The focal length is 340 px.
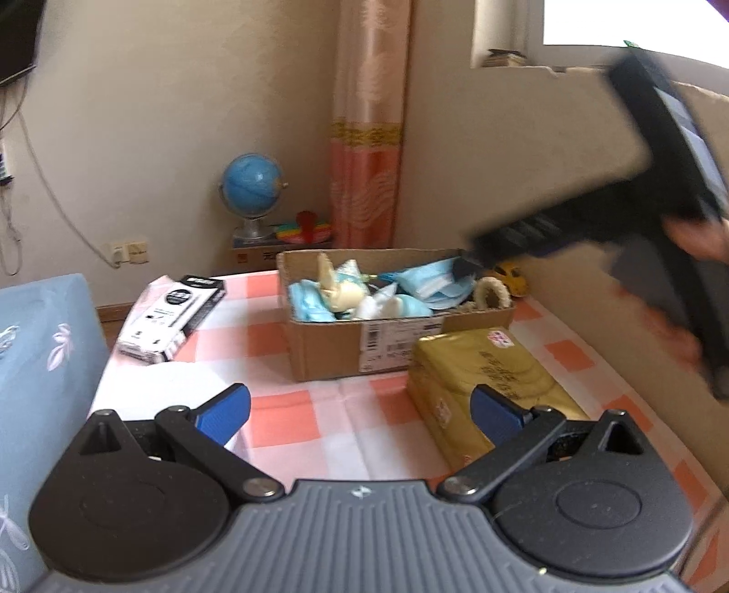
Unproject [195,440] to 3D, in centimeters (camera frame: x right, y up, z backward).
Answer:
(-4.2, -3.4, -7.4)

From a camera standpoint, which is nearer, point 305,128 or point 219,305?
point 219,305

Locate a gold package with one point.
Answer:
(483, 379)

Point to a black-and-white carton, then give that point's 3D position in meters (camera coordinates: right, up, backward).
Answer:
[178, 315], at (-0.207, -0.010, -0.347)

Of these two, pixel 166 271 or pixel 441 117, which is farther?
pixel 166 271

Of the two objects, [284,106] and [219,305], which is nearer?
[219,305]

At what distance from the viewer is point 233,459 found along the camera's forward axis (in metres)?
0.068

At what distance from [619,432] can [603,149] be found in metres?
0.415

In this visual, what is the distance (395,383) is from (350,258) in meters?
0.159

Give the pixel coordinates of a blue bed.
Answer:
(41, 356)

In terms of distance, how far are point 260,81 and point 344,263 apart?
0.981 meters

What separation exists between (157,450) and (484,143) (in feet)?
2.120

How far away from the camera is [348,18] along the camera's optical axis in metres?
0.680

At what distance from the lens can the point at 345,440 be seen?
254 mm

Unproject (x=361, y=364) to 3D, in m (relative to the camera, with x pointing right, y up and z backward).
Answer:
(0.002, -0.053, -0.309)

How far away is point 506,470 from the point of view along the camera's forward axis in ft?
0.203

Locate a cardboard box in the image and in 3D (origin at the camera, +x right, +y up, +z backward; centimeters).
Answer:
(337, 351), at (-1.9, -3.9, -29.2)

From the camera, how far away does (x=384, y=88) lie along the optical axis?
2.418 ft

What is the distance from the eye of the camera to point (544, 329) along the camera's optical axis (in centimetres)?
40.5

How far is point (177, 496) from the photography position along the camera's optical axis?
50 mm

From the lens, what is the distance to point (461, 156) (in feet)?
2.025
